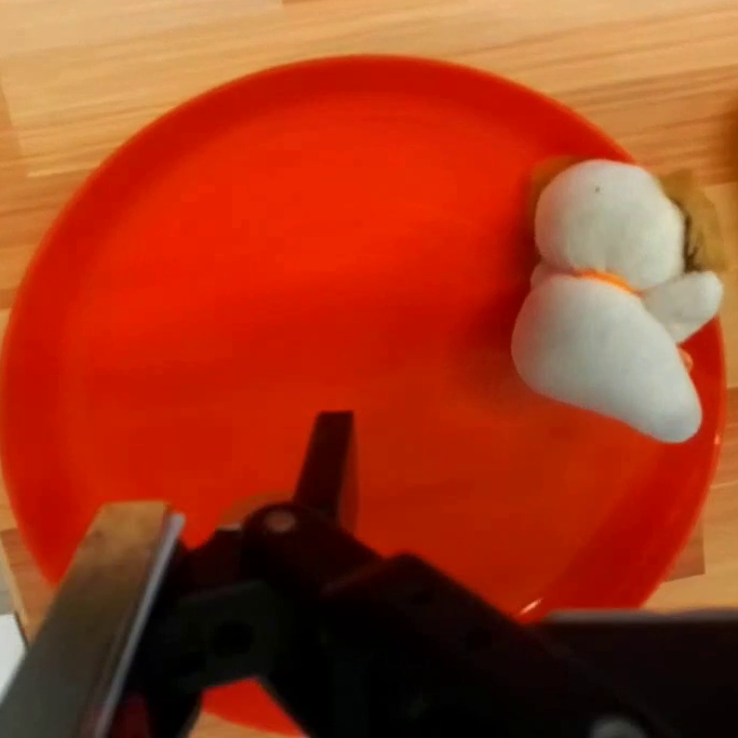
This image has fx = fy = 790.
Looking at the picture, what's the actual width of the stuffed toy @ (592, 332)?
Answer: Approximately 0.05 m
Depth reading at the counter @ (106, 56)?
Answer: Approximately 0.20 m
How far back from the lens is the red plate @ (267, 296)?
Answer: Approximately 0.21 m
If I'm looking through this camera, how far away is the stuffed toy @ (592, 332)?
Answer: Approximately 0.19 m
